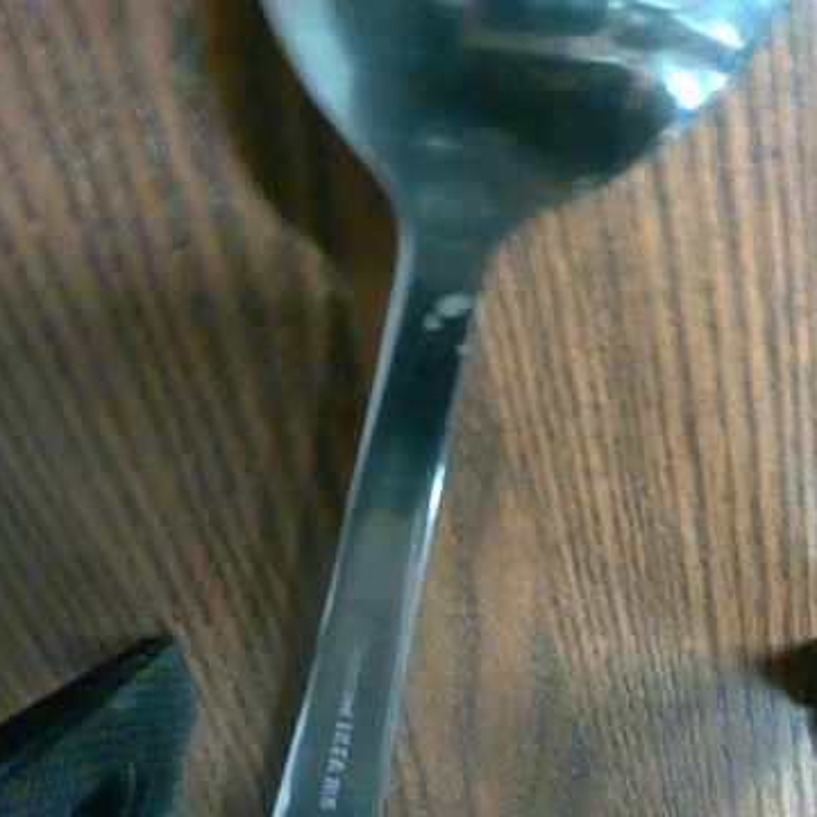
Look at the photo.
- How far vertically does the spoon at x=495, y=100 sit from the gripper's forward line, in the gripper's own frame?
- 69 millimetres up
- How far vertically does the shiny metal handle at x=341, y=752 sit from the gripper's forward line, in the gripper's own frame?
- 11 millimetres down
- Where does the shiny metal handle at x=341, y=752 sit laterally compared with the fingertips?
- 20 millimetres to the left
